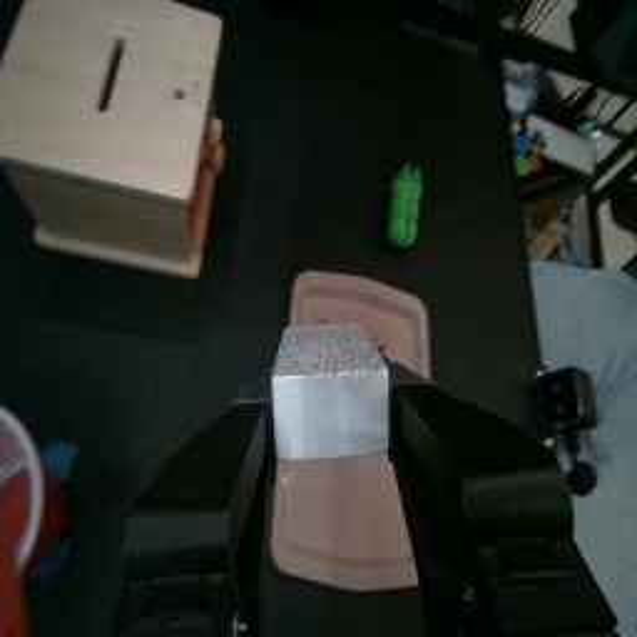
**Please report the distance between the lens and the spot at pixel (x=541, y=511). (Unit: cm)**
7.2 cm

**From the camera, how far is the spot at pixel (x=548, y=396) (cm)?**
42.9 cm

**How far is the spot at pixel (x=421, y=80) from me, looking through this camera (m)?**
0.521 m

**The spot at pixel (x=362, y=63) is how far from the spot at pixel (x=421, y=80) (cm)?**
8.5 cm

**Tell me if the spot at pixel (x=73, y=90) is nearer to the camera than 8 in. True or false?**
false

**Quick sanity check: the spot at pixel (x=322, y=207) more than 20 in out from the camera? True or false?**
false

